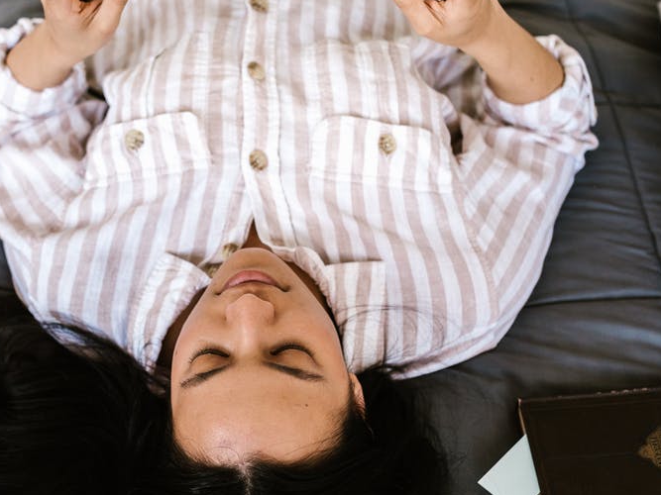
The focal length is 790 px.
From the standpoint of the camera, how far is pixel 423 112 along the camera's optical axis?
106 cm

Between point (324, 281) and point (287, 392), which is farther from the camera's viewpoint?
point (324, 281)

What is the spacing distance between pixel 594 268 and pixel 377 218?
0.31 m

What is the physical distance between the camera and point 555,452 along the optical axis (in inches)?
37.4

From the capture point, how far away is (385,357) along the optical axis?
1.01 meters

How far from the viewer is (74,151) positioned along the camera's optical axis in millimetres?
1114

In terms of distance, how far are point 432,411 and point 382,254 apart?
8.2 inches

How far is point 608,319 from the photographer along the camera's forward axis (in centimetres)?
107

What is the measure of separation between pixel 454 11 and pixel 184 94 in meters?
0.38

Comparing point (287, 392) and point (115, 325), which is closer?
point (287, 392)

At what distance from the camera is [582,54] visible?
126 centimetres

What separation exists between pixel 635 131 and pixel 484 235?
35 centimetres

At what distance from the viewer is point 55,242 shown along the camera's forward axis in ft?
3.26

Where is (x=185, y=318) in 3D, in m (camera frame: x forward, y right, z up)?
(0.99, -0.18, -0.09)

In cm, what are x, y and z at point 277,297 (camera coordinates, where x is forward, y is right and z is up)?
(87, -6, -6)

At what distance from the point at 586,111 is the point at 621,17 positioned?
1.00ft

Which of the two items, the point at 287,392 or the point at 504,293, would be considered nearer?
the point at 287,392

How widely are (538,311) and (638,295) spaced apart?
0.13 m

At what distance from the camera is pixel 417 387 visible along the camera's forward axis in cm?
104

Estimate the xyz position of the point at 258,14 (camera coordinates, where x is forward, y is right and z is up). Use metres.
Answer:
(1.12, -0.10, 0.34)

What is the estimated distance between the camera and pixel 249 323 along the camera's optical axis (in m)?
0.81
